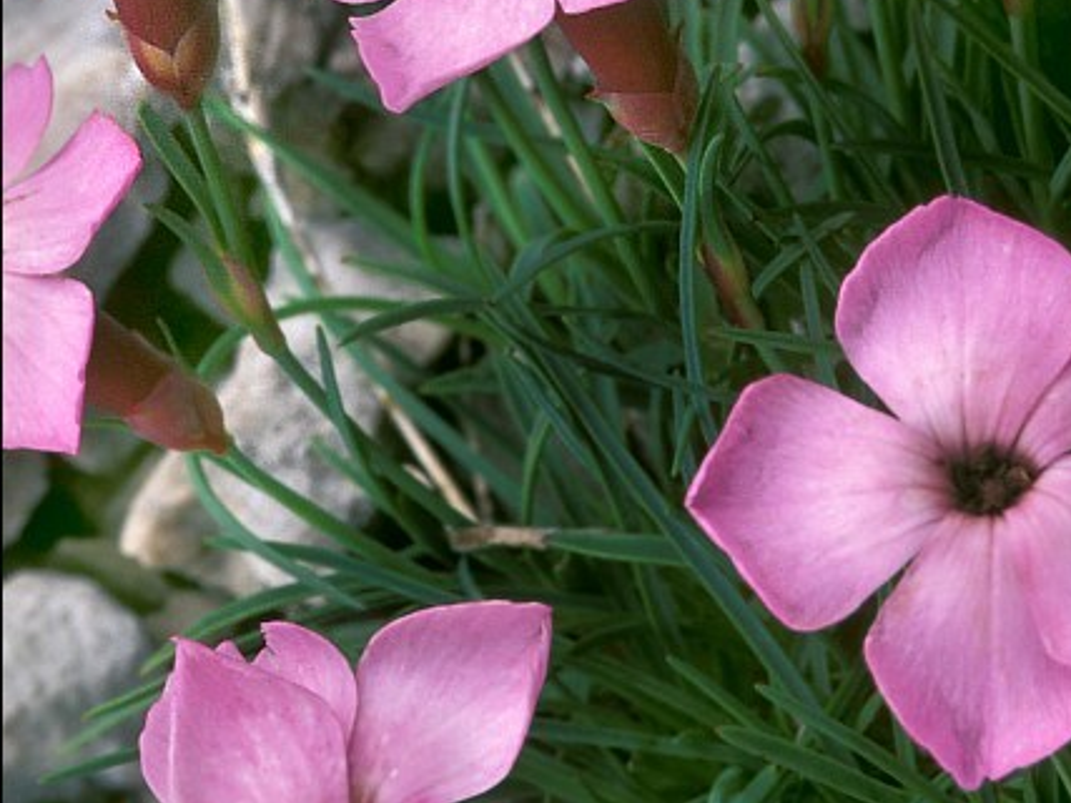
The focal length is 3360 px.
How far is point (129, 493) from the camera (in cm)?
28.2
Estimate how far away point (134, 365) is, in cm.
18.3
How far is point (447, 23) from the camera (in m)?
0.165
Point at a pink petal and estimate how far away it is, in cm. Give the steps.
Pixel: (976, 661)
Opposite edges: (931, 540), (1022, 766)
Span in pixels = sqrt((1022 - 931)^2 + (766 - 540)^2) = 244 px
True span: about 1.1 cm
Distance from the camera = focal length * true span / span in pixels = 3360 * 1.1 / 244 = 15.1 cm
